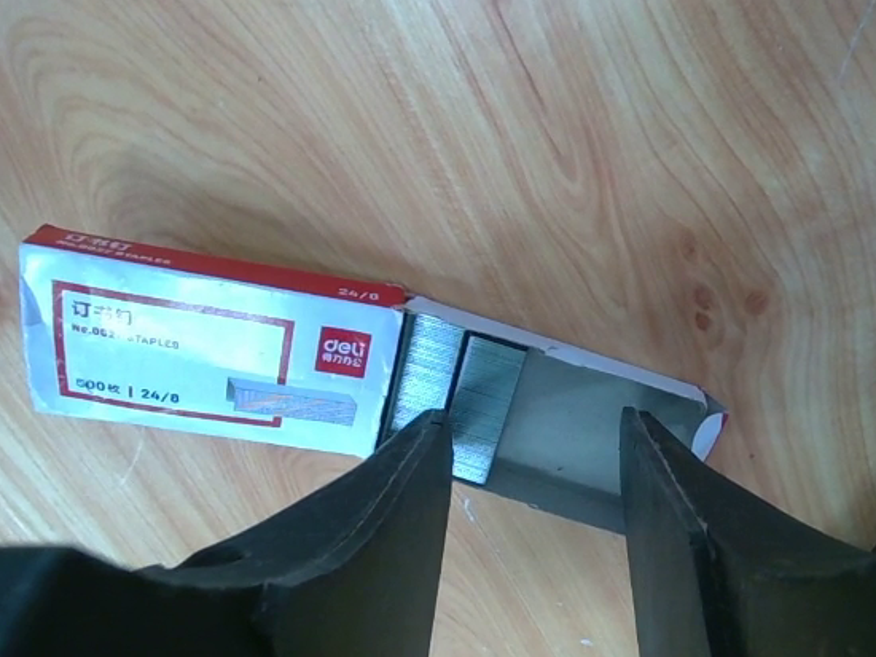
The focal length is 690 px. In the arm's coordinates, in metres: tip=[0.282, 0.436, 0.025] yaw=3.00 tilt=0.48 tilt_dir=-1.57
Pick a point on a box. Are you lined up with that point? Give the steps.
Box: at (182, 340)
Going straight down, the gripper lands at: (507, 423)
Error right in the image: about -0.061 m
Error up in the image: about 0.025 m
Image right, in the arm's axes = (cos(yaw), sin(yaw)) = (cos(3.00), sin(3.00)) = (-0.990, 0.141)
Image up, in the arm's axes = (-sin(yaw), cos(yaw)) = (-0.141, -0.990)
Move = error right * image right + error up * image up = -0.061 * (-0.990, 0.141) + 0.025 * (-0.141, -0.990) = (0.057, -0.033) m
New position = tip + move = (0.282, 0.436) + (0.057, -0.033) = (0.339, 0.403) m
Distance to move = sqrt(0.057^2 + (-0.033)^2) = 0.066 m
Lined up (within 0.02 m)? 0.066 >= 0.02, so no
